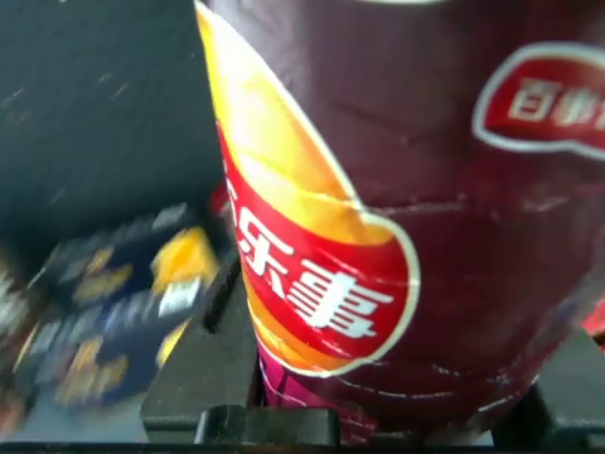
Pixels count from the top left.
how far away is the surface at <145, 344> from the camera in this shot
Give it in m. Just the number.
0.380
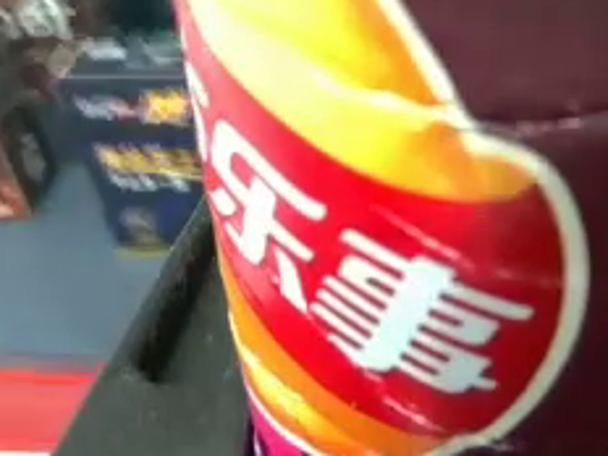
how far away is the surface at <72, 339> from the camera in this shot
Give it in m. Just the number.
0.414
